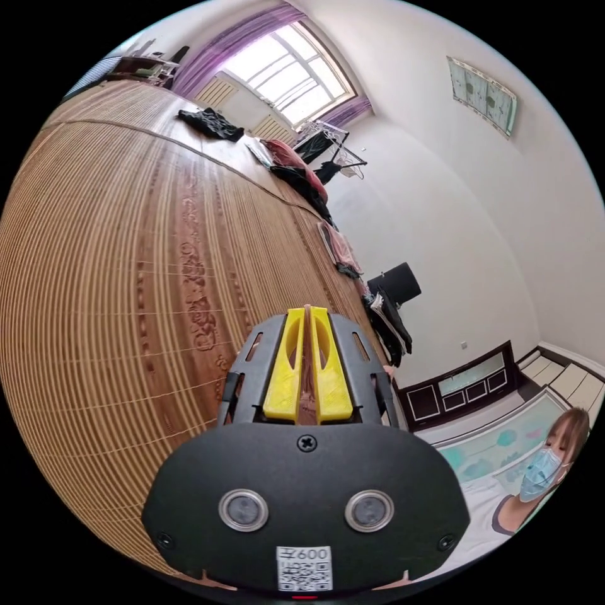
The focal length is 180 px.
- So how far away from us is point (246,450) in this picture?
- 0.04 m, roughly.
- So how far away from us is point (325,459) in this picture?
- 0.04 m, roughly.
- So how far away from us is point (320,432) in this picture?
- 0.05 m, roughly.
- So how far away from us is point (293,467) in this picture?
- 0.04 m, roughly.
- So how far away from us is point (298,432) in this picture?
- 0.05 m, roughly.
